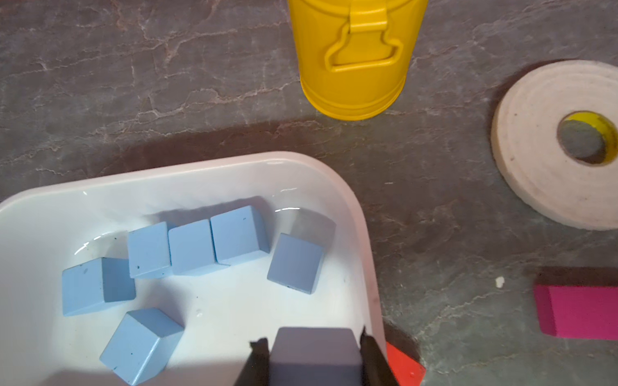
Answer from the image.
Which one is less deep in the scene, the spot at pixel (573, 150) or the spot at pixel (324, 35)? the spot at pixel (324, 35)
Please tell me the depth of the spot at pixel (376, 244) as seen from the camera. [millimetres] about 204mm
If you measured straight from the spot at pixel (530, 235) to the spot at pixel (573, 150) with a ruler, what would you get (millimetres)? about 72mm
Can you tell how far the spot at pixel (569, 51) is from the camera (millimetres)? about 230mm
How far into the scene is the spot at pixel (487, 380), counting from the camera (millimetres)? about 173mm
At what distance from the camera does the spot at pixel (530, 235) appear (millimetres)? about 194mm
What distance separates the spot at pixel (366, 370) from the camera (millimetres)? about 79mm
